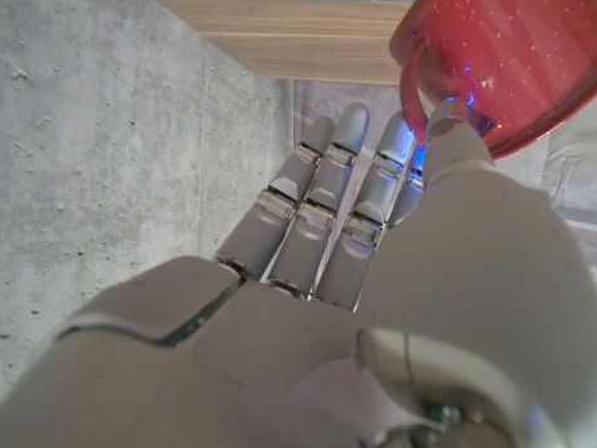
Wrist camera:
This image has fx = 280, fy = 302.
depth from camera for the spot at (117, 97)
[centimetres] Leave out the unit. 39.6
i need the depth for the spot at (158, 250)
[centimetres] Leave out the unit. 48.5
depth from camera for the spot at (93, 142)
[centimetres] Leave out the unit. 38.0
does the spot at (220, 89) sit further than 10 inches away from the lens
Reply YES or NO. YES.
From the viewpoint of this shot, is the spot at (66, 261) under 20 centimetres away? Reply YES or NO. NO.
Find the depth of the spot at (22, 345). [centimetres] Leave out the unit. 34.9
